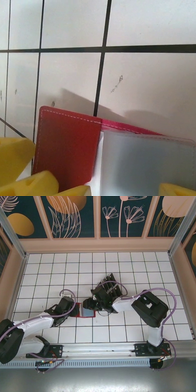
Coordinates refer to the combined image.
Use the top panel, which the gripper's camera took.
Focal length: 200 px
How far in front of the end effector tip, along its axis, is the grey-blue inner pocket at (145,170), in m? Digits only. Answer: 0.009
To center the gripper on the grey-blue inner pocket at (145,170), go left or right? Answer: right
